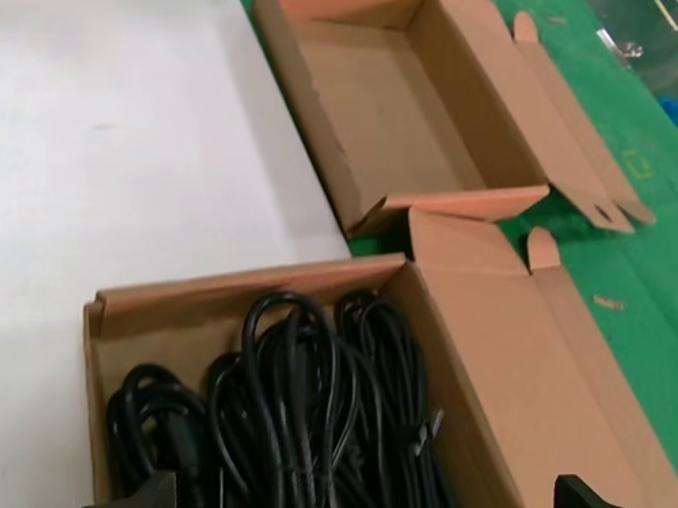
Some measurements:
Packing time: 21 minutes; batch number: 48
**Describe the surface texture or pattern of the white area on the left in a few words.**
Plain and mostly unmarked

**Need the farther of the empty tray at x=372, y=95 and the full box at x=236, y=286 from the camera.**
the empty tray

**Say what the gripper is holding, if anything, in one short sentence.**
The gripper doesn't appear to be holding anything.

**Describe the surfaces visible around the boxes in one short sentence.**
There is a plain white surface on the left and a green surface on the right.

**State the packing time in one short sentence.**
The packing time is 21 minutes.

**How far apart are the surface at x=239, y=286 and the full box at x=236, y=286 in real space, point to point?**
roughly 2 millimetres

